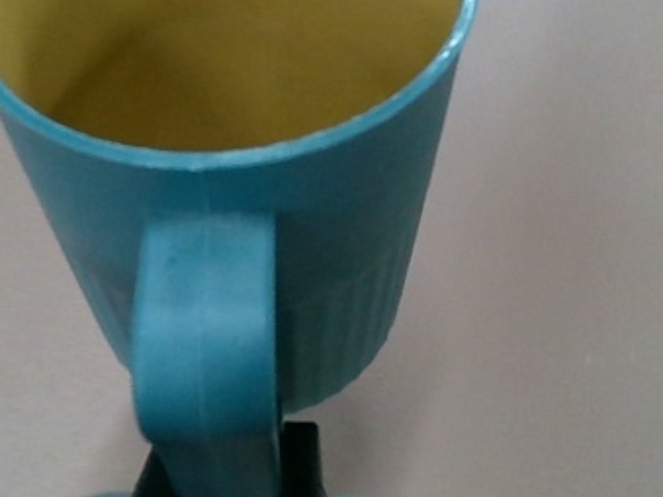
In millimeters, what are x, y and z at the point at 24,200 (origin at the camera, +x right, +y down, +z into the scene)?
(-110, -17, 265)

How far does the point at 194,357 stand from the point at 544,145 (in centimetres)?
30.9

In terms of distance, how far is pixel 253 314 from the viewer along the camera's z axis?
98 millimetres

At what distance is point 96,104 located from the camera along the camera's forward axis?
15.3 centimetres

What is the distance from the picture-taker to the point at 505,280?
310 mm

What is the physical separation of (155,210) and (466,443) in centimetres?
18.6

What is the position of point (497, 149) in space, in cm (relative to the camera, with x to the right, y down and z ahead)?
(7.8, -4.7, 36.1)

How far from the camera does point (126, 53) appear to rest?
153 mm

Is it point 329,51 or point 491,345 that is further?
point 491,345

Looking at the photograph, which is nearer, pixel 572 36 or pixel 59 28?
pixel 59 28

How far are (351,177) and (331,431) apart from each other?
0.514 feet

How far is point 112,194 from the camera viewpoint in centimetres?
10.0

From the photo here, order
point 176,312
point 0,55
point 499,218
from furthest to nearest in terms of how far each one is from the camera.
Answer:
1. point 499,218
2. point 0,55
3. point 176,312

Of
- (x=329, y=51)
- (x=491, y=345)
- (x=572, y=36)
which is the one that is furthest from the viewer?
(x=572, y=36)

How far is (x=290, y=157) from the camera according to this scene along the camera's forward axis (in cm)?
9.6

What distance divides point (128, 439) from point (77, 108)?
115 millimetres

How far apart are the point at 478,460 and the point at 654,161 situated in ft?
0.689

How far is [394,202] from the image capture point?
0.120m

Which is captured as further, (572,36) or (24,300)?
(572,36)

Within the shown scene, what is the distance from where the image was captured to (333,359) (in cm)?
15.1

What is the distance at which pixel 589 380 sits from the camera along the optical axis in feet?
0.953

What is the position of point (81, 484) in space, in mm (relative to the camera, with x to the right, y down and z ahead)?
(-70, 66, 214)

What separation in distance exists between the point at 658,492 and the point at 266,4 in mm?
215
